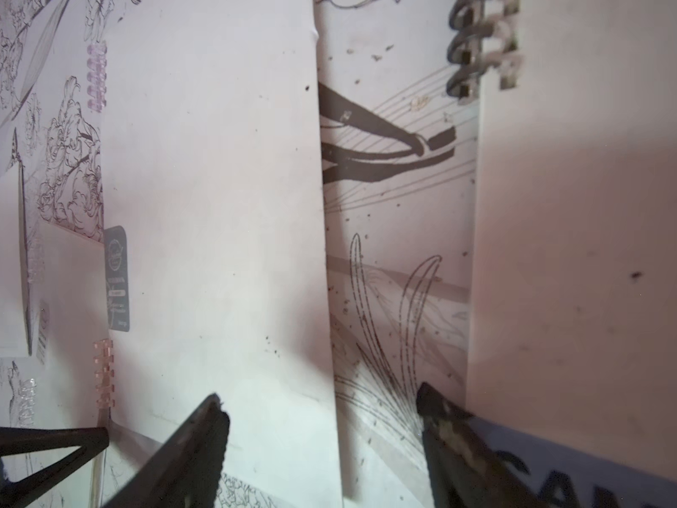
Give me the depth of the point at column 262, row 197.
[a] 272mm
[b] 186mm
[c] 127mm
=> [c]
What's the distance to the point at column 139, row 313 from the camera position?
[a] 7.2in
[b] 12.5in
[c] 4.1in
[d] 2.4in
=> [a]
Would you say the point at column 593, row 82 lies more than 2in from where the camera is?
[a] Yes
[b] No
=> [a]
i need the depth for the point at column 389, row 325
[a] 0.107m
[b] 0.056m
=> [a]
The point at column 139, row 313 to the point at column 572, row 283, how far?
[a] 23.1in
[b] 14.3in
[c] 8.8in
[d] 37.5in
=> [c]
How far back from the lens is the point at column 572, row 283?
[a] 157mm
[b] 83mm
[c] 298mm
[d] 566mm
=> [b]
